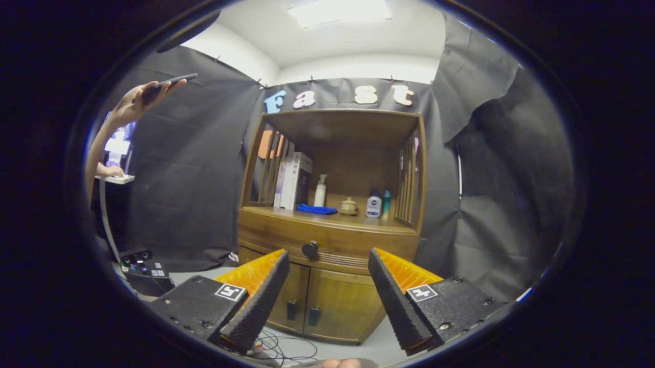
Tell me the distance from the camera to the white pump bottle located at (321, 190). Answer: 75.4 cm
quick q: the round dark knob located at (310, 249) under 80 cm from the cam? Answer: Yes
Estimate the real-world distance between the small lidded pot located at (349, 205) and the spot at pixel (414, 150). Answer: 36.8 cm
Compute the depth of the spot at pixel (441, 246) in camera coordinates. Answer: 78.6 cm
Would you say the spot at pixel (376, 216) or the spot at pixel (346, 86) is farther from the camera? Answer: The spot at pixel (346, 86)
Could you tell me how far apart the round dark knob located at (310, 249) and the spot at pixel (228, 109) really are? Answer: 142.4 cm
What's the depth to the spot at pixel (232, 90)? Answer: 101.7 cm
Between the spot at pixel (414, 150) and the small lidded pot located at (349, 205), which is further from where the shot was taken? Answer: The small lidded pot located at (349, 205)
